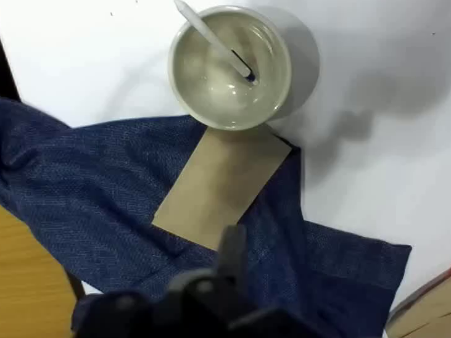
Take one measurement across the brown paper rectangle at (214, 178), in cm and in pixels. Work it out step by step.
Actual span ≈ 9.7 cm
Edges: (188, 160), (250, 204)
Span in pixels = √((250 - 188)² + (204 - 160)²) = 76 px
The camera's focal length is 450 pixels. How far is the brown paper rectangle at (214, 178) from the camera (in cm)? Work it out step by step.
Distance from the camera = focal length × actual span / span in pixels = 450 × 9.7 / 76 = 57.4 cm
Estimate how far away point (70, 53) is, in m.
0.508
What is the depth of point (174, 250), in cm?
59.9
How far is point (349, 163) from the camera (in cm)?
59.8
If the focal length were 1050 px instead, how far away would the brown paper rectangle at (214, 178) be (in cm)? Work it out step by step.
Distance from the camera = focal length × actual span / span in pixels = 1050 × 9.7 / 76 = 134.0 cm
